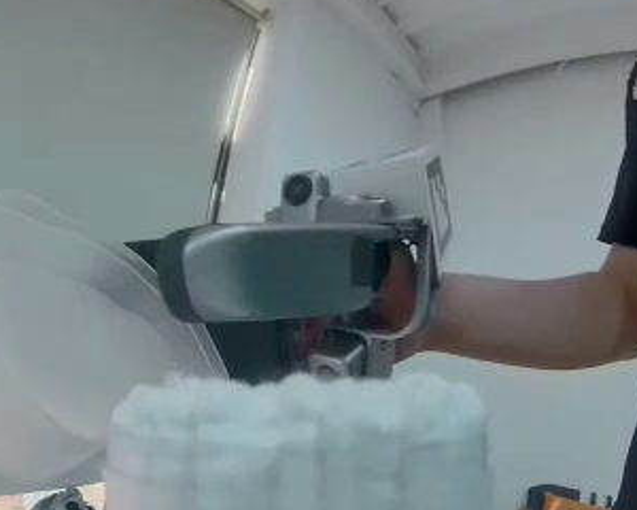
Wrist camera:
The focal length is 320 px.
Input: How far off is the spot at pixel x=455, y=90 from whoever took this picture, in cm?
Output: 202.6 cm.
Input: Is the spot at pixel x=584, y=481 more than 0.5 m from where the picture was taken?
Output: Yes.
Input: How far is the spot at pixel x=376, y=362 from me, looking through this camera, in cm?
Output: 16.3 cm.
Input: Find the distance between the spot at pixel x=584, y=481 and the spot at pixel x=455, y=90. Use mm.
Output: 2296 mm.
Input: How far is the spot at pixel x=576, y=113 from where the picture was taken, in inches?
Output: 59.0 in.
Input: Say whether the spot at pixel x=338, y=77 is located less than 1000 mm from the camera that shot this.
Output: No.
